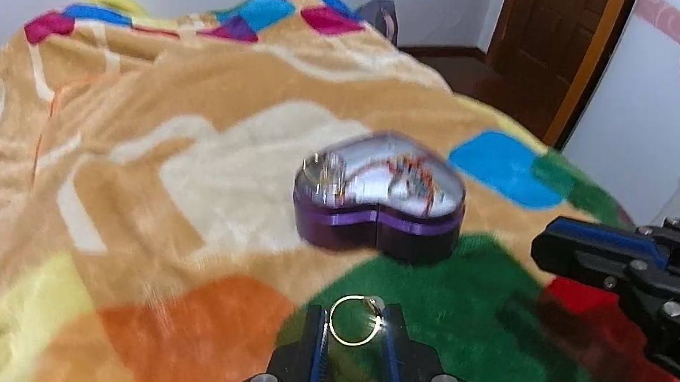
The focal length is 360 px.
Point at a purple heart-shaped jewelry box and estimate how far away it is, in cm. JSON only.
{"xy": [382, 172], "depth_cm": 23.5}
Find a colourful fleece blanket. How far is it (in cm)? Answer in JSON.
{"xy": [139, 263], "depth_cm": 16.0}
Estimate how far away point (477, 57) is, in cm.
209.5
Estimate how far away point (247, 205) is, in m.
0.229
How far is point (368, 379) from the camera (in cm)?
15.8
